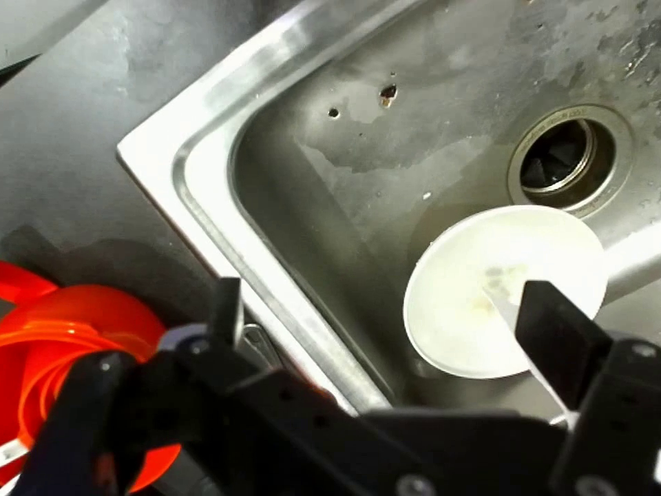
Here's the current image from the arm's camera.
> what depth is the point at (148, 388) at
105 mm
> what depth is the smaller orange pot @ (38, 385) at
288 mm
> what depth is the point at (121, 244) at
321 mm
> what depth is the point at (173, 182) at
300 mm
> what depth is the point at (67, 96) at
275 mm
> what depth is the point at (82, 431) at
84 mm
